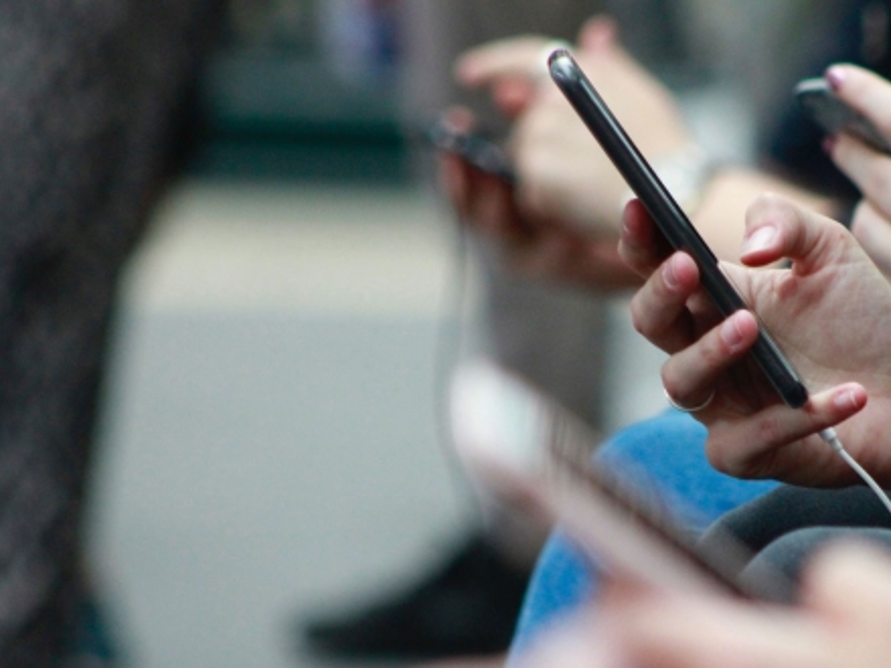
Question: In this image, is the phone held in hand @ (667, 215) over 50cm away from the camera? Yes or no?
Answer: yes

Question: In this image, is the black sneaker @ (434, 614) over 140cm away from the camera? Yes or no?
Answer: yes

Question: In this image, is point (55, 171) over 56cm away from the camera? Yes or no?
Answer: yes

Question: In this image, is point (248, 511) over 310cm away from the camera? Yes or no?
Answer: no

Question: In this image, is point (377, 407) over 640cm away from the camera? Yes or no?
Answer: no

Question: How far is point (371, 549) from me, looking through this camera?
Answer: The z-distance from the camera to point (371, 549) is 89.6in.

